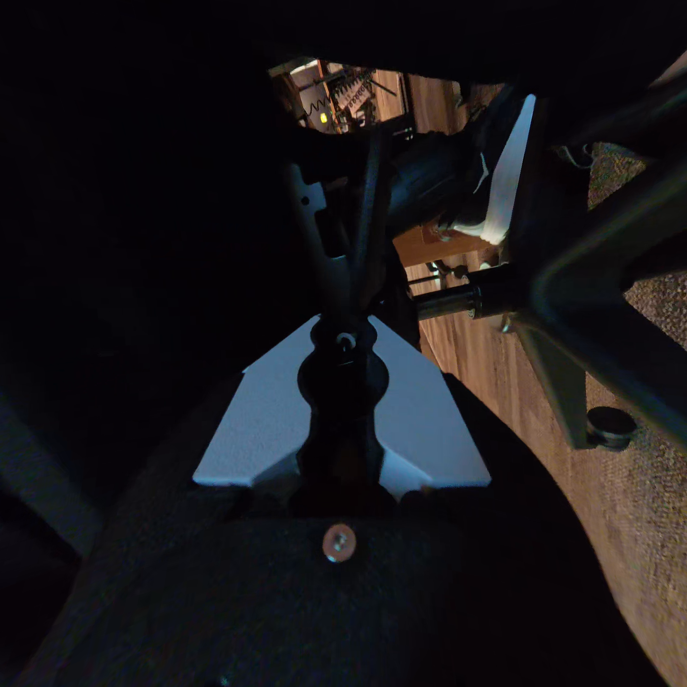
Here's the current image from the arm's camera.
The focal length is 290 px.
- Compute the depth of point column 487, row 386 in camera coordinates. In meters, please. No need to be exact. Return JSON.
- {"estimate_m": 1.26}
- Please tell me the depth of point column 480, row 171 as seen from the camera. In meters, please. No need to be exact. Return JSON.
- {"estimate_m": 0.26}
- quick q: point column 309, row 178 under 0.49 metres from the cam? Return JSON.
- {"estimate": true}
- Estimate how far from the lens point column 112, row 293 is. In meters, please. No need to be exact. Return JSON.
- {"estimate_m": 0.13}
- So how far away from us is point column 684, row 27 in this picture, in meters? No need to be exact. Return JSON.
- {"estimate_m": 0.15}
